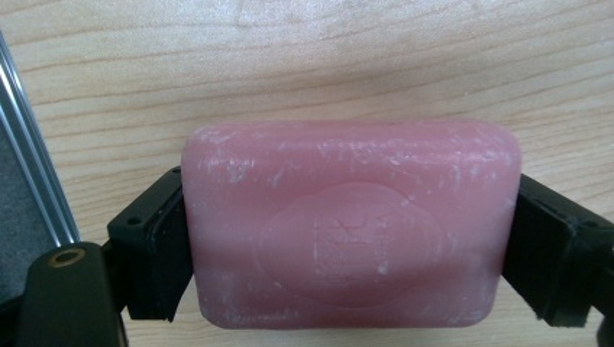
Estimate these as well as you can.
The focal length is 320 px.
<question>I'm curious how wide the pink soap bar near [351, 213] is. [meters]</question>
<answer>It's about 0.051 meters across.</answer>
